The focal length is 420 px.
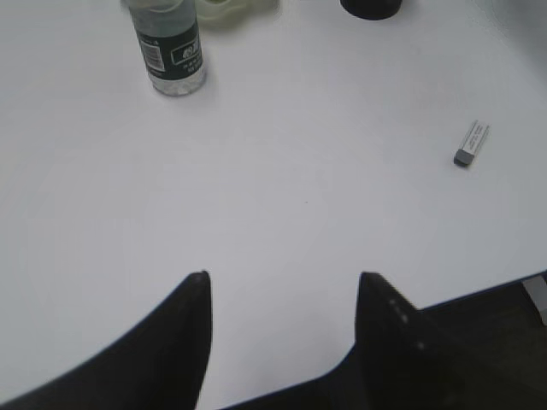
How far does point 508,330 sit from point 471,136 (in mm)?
870

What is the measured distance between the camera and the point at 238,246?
35.5cm

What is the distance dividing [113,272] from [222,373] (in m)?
0.119

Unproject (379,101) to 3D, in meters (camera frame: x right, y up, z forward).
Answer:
(0.111, 0.095, 0.446)

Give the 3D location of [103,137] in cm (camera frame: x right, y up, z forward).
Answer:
(-16.5, 5.2, 41.0)

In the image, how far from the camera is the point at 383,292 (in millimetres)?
103

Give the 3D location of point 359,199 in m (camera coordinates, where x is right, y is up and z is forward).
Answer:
(0.078, -0.008, 0.383)

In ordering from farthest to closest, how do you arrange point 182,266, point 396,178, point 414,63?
point 414,63, point 396,178, point 182,266

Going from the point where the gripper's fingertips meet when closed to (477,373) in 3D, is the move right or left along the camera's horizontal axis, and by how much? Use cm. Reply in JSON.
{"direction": "right", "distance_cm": 3.2}

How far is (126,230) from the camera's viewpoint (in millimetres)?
360

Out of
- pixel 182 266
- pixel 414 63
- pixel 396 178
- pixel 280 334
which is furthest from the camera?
pixel 414 63

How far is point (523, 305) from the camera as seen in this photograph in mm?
1104

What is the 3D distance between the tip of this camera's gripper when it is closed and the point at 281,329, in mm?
214

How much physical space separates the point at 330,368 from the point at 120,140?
27.9 centimetres

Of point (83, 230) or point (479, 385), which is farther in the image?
point (83, 230)

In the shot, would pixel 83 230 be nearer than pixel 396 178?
Yes

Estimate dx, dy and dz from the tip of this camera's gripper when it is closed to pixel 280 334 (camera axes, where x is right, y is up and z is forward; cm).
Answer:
(0.3, -7.7, 19.9)

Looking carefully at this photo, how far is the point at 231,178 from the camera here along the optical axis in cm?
39.0

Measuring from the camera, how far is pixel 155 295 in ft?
1.086

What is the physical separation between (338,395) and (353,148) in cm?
22.0

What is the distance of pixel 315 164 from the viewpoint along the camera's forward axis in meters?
0.401

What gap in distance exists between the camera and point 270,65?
0.469 m

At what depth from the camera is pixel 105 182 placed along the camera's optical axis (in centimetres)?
38.4

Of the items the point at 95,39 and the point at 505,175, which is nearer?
the point at 505,175

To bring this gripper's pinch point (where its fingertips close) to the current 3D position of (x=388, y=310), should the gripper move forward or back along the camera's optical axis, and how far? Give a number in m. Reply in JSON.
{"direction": "back", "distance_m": 0.027}

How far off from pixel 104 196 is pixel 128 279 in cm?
8.4

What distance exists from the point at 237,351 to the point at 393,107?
288mm
